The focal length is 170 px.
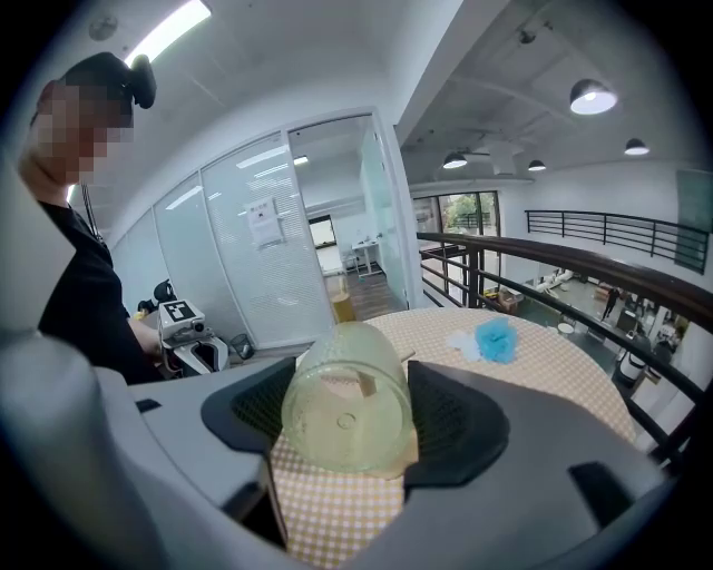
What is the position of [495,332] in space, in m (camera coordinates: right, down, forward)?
(0.424, 0.156, 0.402)

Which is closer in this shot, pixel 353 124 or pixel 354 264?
pixel 353 124

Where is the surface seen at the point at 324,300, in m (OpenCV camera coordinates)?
(-0.321, 0.223, 1.857)

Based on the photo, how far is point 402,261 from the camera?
1.758m

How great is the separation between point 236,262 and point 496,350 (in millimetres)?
2177

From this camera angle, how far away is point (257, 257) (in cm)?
166.5

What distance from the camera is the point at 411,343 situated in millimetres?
542

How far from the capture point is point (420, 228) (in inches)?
180.85

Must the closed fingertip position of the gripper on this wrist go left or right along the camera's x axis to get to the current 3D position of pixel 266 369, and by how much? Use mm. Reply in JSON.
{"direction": "left", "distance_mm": 33}

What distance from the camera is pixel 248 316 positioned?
6.086 feet

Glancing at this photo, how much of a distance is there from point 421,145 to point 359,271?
3508 mm

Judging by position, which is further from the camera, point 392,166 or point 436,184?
point 436,184

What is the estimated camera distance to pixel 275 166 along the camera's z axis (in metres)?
1.408

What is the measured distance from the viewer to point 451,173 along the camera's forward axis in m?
3.583

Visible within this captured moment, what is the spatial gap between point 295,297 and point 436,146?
14.688 ft

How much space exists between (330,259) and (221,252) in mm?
3177

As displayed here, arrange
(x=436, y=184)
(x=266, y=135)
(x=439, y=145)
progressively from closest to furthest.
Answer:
(x=266, y=135) → (x=439, y=145) → (x=436, y=184)

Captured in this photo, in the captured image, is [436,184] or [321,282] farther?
[436,184]

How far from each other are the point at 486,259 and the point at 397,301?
3.267 meters

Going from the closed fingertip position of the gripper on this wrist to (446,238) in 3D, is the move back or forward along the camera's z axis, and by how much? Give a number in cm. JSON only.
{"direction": "forward", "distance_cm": 115.3}

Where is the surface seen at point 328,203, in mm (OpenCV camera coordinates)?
(-610, -1865, 3826)

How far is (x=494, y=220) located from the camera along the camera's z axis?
178.04 inches

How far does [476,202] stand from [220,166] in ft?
20.747

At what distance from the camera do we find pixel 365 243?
4042mm

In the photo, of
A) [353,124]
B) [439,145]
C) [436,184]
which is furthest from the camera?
[436,184]

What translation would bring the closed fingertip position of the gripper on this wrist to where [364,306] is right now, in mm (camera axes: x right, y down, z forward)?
(189, 368, 2526)

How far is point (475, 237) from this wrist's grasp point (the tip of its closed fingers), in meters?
1.208
